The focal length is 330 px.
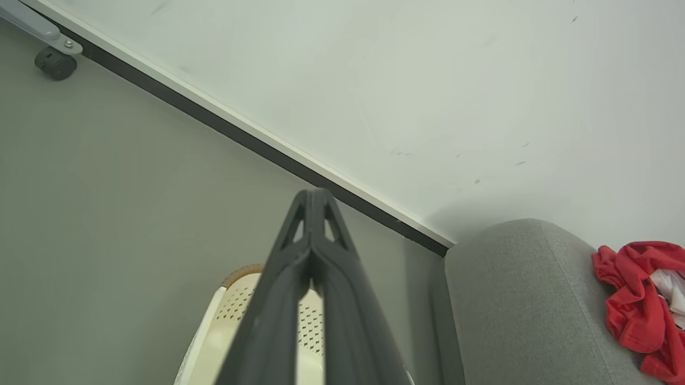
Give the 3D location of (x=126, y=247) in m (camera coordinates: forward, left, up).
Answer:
(0.491, 0.341, -0.087)

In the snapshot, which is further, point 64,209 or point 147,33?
point 147,33

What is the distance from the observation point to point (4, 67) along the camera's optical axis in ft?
1.685

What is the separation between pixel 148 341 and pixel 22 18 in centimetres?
58.9

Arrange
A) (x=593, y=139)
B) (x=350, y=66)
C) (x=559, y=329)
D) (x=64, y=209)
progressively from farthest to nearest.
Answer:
(x=593, y=139) > (x=350, y=66) > (x=559, y=329) > (x=64, y=209)

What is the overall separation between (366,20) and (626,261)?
0.601 meters

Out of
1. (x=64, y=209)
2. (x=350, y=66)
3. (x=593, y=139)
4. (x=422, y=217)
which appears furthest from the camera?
(x=422, y=217)

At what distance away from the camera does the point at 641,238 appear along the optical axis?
0.902 m

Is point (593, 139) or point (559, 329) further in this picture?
point (593, 139)

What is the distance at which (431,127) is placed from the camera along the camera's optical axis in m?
0.721

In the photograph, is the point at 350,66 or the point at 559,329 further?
the point at 350,66

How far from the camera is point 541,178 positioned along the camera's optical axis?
0.797 m

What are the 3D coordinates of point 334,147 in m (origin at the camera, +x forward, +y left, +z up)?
(0.766, 0.018, 0.104)

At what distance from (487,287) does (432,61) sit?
0.448 m

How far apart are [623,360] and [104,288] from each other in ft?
2.501

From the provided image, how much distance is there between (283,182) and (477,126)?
0.446 m

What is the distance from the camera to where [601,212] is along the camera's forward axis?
0.856 m

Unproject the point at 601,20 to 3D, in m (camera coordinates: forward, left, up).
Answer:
(0.575, -0.438, 0.291)

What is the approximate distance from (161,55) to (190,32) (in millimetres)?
88

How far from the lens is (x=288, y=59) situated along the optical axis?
63.5 centimetres

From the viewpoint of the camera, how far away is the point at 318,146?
30.22 inches

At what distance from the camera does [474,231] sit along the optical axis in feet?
3.026

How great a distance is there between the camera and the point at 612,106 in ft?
2.212
